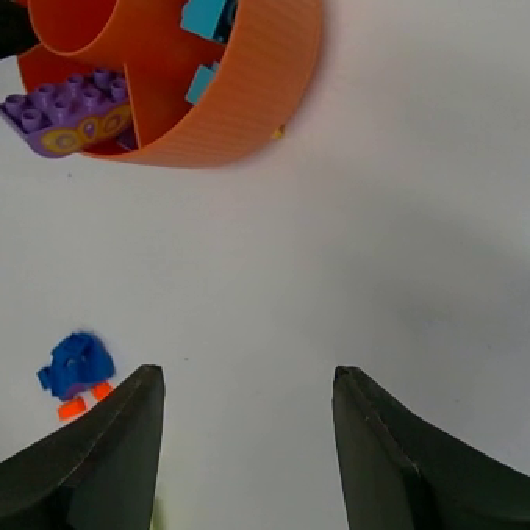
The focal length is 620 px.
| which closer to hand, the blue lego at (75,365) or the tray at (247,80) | tray |
